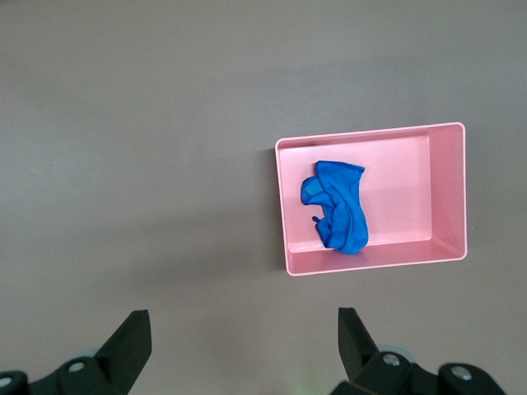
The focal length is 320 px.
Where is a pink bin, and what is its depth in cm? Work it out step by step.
Pixel: (449, 193)
Endpoints: (281, 208), (465, 190)
Span in the image = sqrt((465 - 281)**2 + (208 - 190)**2) = 185 px
Real span ~ 33.1 cm
Depth = focal length * real span / span in the image = 320 * 33.1 / 185 = 57.3 cm
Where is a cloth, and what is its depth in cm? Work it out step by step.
Pixel: (338, 206)
Endpoints: (331, 161), (336, 250)
Span in the image = sqrt((336 - 331)**2 + (250 - 161)**2) = 89 px
Real span ~ 17.2 cm
Depth = focal length * real span / span in the image = 320 * 17.2 / 89 = 61.8 cm
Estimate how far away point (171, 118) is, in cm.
62.2
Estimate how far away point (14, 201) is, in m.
0.644
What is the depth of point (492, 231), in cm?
64.9
